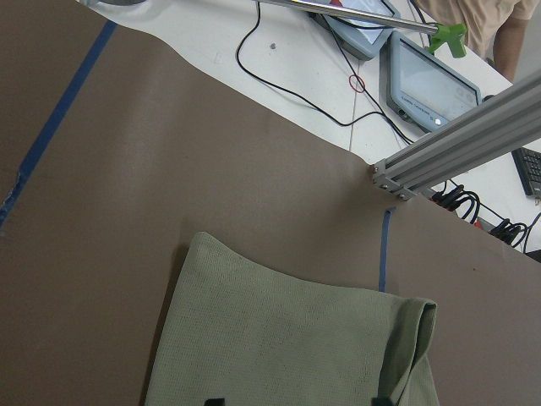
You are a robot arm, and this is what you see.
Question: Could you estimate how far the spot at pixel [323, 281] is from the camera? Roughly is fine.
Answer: Roughly 44 centimeters.

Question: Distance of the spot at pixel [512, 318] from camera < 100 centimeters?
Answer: Yes

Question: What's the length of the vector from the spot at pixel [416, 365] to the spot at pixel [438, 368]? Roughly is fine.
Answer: About 5 centimeters.

